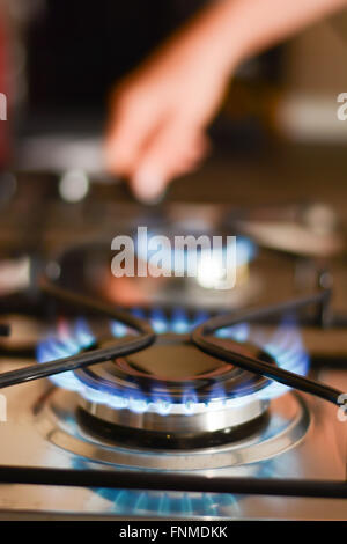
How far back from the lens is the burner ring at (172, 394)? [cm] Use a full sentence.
The depth of the burner ring at (172, 394) is 37 centimeters.
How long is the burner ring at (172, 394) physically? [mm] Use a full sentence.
Physically, the burner ring at (172, 394) is about 72 millimeters in length.
